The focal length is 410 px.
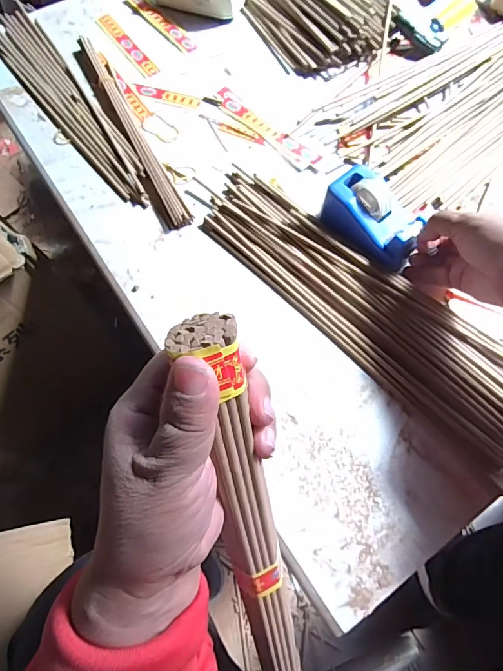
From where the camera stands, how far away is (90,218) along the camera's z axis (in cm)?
43.7

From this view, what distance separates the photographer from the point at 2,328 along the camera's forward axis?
511 millimetres

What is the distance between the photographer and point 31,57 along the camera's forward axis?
0.527 m

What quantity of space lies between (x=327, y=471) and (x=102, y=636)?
0.208m

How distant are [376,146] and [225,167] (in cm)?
17.2

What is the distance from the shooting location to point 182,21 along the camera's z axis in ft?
1.831

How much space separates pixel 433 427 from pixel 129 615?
27.7 centimetres

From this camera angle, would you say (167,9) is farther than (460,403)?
Yes

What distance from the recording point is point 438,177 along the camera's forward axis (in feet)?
1.479

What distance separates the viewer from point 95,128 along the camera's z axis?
475mm

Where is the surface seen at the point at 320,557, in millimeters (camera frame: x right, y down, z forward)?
(54, 172, 317)

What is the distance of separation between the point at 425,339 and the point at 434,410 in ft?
0.210

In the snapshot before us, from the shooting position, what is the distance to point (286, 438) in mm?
351

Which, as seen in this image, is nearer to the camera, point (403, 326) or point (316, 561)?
point (316, 561)

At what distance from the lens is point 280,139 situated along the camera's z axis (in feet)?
1.578

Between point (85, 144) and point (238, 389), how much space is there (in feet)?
1.397

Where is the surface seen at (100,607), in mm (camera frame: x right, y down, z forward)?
(-65, 117, 176)

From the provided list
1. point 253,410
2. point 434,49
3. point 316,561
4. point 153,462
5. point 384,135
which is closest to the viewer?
point 153,462

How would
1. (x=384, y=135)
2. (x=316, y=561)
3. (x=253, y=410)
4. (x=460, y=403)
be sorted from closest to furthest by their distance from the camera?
(x=253, y=410) < (x=316, y=561) < (x=460, y=403) < (x=384, y=135)

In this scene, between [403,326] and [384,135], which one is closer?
[403,326]

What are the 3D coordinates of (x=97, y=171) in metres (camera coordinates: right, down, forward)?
(-0.173, -0.183, 0.458)

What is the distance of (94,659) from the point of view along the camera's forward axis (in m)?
0.176

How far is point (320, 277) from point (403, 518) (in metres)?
0.222
